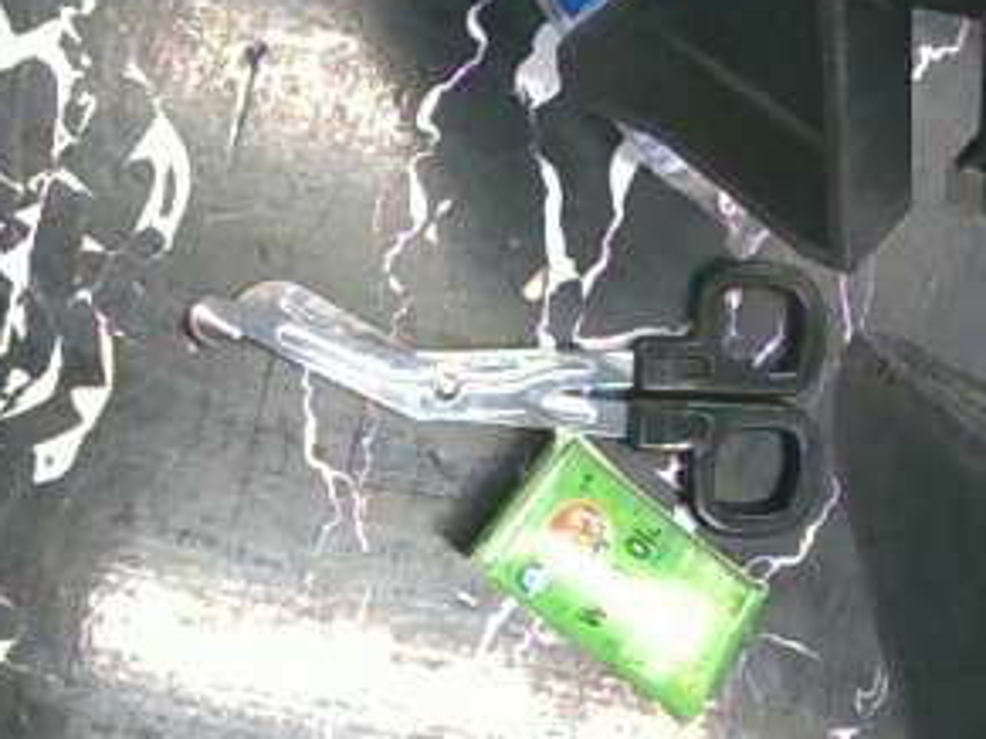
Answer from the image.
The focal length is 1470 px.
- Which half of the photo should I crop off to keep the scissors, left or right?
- Left.
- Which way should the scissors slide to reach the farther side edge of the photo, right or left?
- Left.
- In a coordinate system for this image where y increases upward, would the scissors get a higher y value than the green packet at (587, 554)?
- Yes.
